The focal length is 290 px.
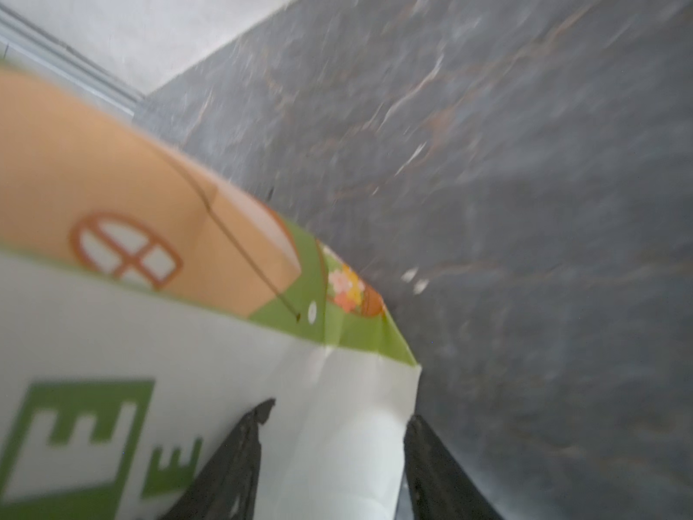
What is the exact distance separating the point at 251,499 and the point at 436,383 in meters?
0.08

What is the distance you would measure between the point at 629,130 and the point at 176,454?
0.16 metres

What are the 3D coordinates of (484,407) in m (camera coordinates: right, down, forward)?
(0.050, 0.051, 0.109)

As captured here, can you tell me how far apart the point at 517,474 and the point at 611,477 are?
0.02m

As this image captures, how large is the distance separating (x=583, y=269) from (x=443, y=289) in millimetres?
47

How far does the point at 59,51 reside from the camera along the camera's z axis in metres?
0.49

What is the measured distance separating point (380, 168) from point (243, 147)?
15.4cm

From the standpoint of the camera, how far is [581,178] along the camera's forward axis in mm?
108

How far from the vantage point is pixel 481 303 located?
0.386 feet

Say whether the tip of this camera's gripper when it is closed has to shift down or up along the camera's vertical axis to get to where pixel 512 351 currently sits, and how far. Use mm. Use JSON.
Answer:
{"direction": "up", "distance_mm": 20}

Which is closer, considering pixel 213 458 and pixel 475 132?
pixel 213 458

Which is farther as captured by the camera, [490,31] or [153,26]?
[153,26]

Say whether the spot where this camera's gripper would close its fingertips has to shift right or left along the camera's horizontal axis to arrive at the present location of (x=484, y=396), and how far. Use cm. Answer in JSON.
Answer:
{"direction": "right", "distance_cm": 5.7}

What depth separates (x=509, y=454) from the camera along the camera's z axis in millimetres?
102

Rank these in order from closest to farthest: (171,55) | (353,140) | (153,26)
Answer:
(353,140) → (153,26) → (171,55)

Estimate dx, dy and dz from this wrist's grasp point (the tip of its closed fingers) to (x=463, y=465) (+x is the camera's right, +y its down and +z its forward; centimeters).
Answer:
(4.9, 2.0, 1.5)

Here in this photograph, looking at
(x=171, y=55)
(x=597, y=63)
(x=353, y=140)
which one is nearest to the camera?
(x=597, y=63)

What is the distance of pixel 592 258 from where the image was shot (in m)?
0.10

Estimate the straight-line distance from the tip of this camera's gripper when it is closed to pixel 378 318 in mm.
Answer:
49

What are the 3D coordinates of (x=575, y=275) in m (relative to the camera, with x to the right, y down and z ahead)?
(0.078, 0.005, 0.103)

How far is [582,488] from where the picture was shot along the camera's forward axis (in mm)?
91

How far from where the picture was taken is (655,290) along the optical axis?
0.301 ft

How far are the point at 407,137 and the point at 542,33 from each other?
0.212 ft

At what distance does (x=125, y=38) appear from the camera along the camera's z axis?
42.2cm

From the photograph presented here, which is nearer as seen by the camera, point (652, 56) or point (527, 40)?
point (652, 56)

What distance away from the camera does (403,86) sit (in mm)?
165

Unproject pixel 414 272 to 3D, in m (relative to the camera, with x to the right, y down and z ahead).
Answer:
(0.031, 0.006, 0.137)
